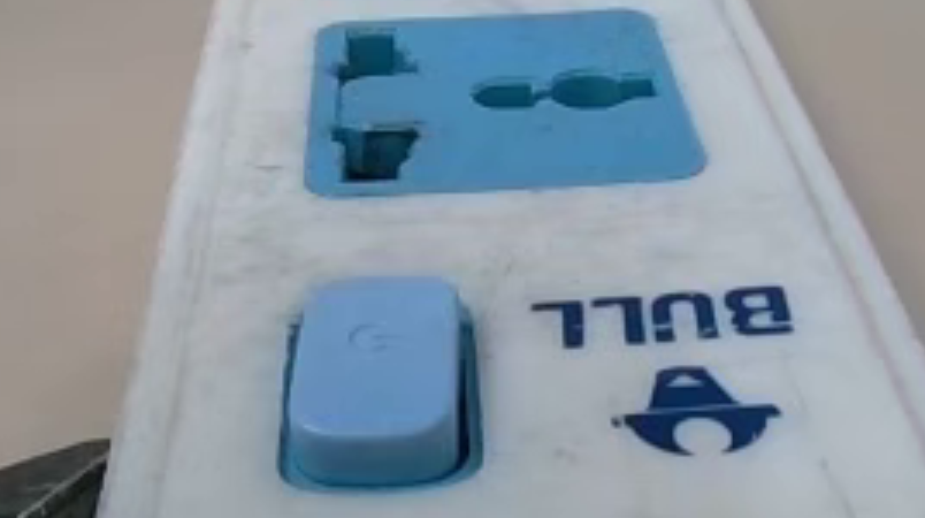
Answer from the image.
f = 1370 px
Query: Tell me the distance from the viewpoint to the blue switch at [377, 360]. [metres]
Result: It's roughly 0.084 m from the lens.
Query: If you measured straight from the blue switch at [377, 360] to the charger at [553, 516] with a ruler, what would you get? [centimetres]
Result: They're about 1.5 cm apart.
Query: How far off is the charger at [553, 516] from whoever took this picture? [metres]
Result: I'd estimate 0.078 m.
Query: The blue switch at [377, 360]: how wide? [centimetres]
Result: Best guess: 1.1 cm.
